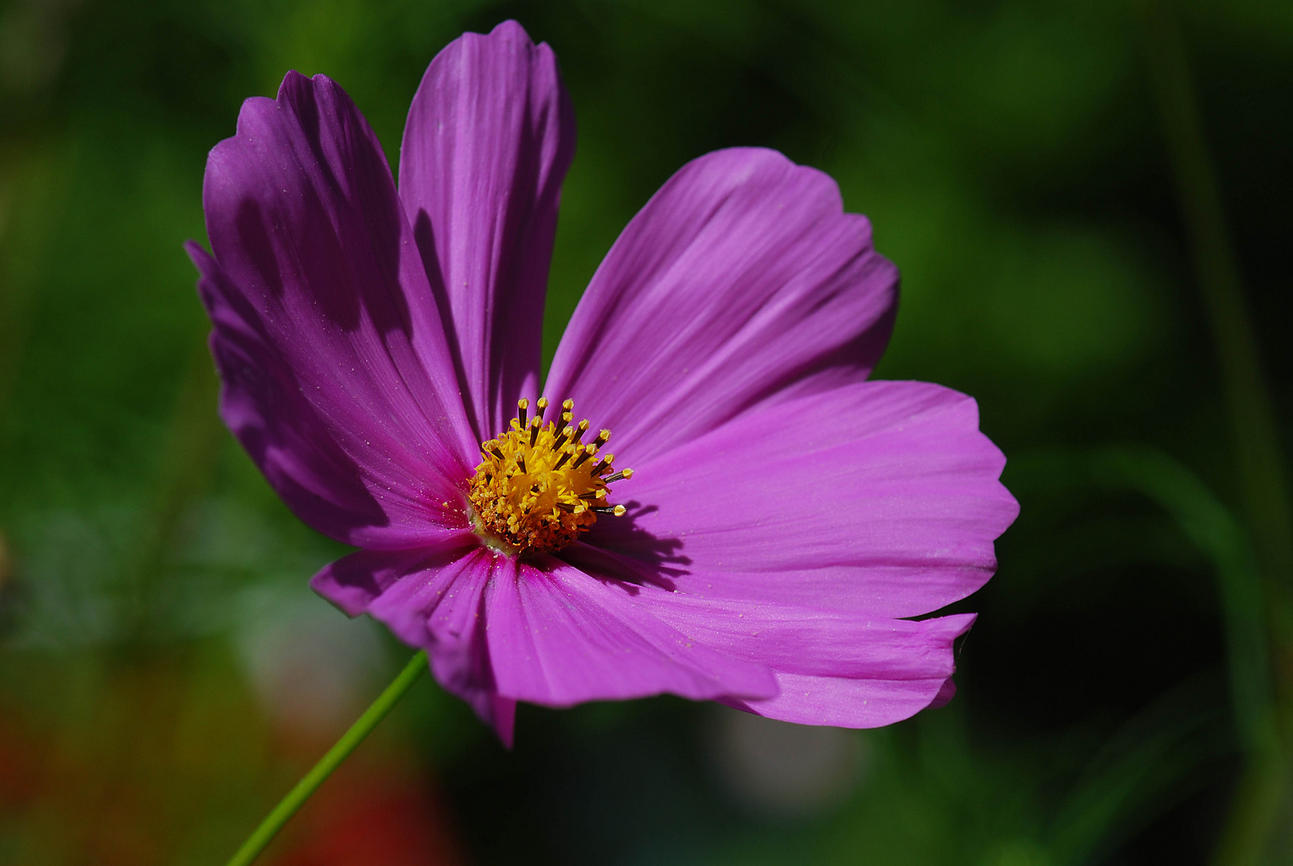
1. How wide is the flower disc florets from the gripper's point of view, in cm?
around 1.4 centimeters
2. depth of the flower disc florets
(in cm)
around 13.3 centimeters
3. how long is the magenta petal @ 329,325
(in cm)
around 3.4 centimeters
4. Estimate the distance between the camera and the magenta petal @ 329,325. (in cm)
around 12.2 centimeters
